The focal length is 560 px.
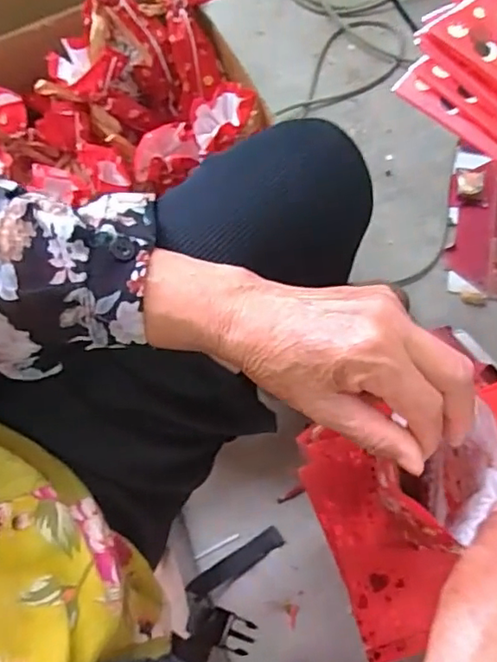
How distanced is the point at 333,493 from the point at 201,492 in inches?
10.81

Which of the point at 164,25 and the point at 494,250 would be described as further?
the point at 494,250

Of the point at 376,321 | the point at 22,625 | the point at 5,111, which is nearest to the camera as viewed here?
the point at 376,321

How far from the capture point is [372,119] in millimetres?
968

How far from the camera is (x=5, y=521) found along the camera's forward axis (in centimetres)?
31.2

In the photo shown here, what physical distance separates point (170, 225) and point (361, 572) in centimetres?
36.3

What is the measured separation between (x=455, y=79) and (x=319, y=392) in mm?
251

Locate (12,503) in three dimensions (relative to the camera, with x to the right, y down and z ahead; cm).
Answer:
(-12.0, 9.0, 31.5)

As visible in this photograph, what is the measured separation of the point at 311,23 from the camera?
1.063 metres

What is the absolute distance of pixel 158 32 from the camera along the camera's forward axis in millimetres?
630

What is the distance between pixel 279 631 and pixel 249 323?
54.4cm

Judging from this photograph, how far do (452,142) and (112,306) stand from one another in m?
0.780

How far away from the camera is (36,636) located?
0.983ft

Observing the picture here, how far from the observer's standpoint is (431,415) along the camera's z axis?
27.1cm

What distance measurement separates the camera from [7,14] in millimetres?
697

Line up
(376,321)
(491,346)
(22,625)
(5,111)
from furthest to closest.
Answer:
(491,346) > (5,111) > (22,625) > (376,321)

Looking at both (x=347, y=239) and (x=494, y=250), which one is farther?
(x=494, y=250)

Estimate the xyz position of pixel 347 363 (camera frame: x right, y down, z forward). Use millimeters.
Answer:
(49, 16, 264)

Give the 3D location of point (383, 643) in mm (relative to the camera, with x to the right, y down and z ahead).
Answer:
(124, 281, 492)

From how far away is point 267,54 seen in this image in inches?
41.54

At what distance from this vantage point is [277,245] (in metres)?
0.403

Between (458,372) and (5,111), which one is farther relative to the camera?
(5,111)

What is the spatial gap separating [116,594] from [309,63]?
0.963 meters
